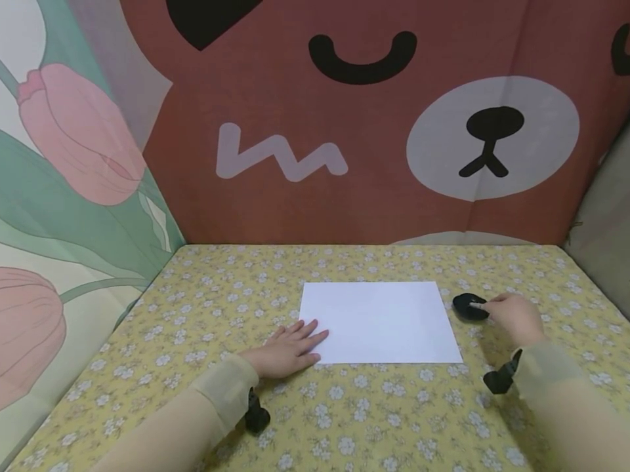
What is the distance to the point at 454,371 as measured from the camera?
0.503 m

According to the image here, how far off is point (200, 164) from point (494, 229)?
72.7 centimetres

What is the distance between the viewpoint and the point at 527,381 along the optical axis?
371 millimetres

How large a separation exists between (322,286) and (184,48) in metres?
0.572

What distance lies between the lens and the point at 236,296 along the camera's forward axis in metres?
0.701

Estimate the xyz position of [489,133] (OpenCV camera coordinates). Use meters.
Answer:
(0.351, -0.231, 0.596)

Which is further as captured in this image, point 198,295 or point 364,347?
point 198,295

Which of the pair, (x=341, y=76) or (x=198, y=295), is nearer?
(x=341, y=76)

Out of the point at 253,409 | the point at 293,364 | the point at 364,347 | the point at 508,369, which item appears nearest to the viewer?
the point at 508,369

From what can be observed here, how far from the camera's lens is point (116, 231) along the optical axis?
66.6cm

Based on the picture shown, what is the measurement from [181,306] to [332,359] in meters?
0.353

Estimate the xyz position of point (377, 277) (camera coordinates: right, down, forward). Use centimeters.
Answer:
(14.5, 10.7, 71.0)

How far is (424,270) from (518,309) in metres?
0.271

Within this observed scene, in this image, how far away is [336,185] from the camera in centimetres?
72.0

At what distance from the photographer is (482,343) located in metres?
0.541

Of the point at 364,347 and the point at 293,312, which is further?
the point at 293,312

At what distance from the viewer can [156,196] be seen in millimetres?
783

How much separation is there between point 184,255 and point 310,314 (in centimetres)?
40.9

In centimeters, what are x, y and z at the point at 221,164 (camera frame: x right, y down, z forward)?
(-20.5, -17.7, 71.2)

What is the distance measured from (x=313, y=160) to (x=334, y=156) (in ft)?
0.152

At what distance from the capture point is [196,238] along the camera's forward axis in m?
0.873

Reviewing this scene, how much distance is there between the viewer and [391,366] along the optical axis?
1.717 feet

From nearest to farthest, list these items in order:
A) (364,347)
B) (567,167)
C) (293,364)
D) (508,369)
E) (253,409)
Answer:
(508,369) < (253,409) < (293,364) < (364,347) < (567,167)
